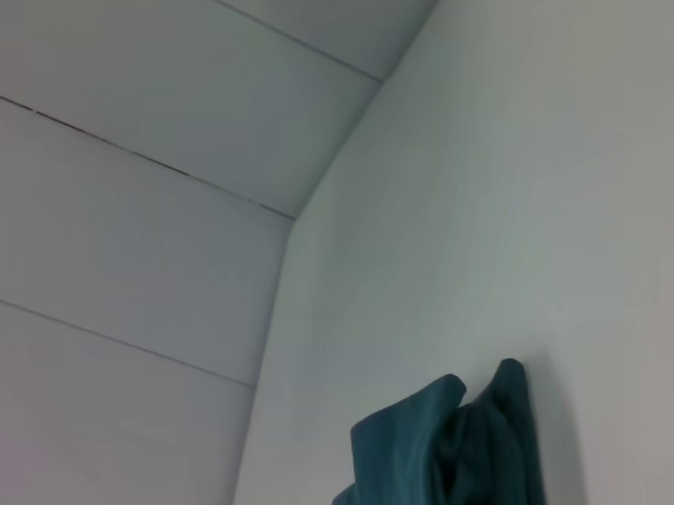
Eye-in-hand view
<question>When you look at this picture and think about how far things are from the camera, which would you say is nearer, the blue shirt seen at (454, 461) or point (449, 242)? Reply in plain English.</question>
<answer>Measured from the camera, the closer of the blue shirt seen at (454, 461) and point (449, 242) is the blue shirt seen at (454, 461).</answer>
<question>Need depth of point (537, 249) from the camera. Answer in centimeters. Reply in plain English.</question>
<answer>From where the picture was taken, point (537, 249) is about 49.8cm away.</answer>
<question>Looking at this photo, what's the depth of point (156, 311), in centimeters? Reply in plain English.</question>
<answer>In camera coordinates, point (156, 311) has a depth of 116.0cm.</answer>
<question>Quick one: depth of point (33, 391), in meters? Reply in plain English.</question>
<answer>The z-distance from the camera to point (33, 391) is 1.019m.</answer>
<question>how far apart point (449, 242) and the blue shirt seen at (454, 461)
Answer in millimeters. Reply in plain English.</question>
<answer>The estimated distance from the blue shirt seen at (454, 461) to point (449, 242) is 295mm.</answer>
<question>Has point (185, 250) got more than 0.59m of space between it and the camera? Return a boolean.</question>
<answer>True</answer>
